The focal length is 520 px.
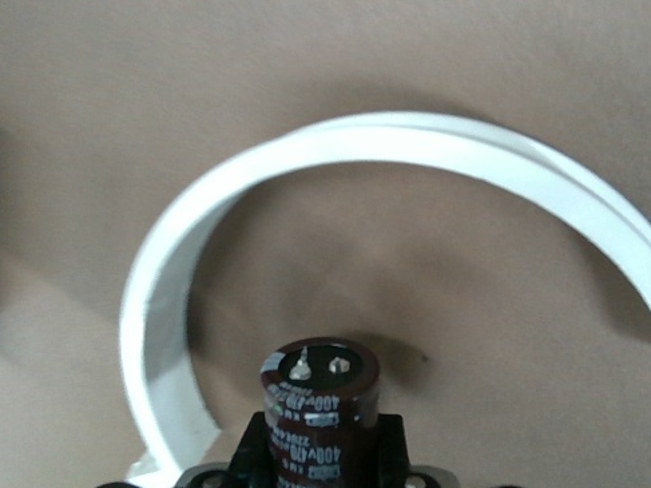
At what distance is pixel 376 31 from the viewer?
122 mm

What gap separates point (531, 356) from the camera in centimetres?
14.0

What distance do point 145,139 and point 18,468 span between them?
0.595 feet

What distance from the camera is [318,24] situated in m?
0.126

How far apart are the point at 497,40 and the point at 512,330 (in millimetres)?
75

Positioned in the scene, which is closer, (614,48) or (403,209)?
(614,48)

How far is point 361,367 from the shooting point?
0.445ft

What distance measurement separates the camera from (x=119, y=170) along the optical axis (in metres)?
0.160

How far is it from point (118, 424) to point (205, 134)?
128 mm

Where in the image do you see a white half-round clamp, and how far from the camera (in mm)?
(461, 145), 103 mm

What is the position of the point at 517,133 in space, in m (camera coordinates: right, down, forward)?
(0.045, -0.026, 0.120)

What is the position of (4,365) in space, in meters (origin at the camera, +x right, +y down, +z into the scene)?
(-0.128, 0.049, 0.213)

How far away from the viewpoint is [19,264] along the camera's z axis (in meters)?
0.188

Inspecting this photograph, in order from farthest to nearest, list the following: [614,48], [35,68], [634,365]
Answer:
[35,68] > [634,365] > [614,48]

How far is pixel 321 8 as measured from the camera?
0.124m

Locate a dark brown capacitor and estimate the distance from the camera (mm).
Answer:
(317, 432), 124 mm

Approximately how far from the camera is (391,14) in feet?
0.392

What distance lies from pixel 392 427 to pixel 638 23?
116 mm

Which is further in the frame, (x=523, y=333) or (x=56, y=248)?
(x=56, y=248)
